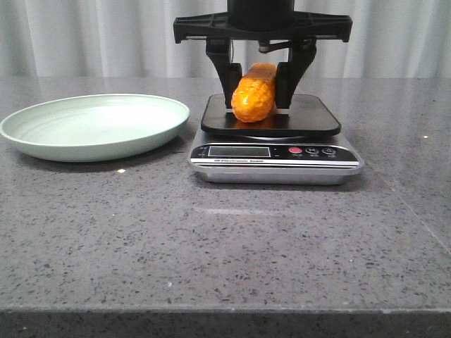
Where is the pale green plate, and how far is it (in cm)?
(58, 130), 42.5 cm
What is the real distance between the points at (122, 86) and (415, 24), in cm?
64.8
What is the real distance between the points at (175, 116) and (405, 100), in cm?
58.6
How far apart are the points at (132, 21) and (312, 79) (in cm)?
42.8
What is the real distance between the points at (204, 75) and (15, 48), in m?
0.440
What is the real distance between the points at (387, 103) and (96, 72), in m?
0.709
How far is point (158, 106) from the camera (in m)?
0.466
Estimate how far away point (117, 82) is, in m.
0.770
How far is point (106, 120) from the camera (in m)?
0.465
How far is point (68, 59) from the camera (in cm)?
77.7
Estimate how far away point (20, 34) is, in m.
0.814
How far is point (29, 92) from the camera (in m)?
0.854
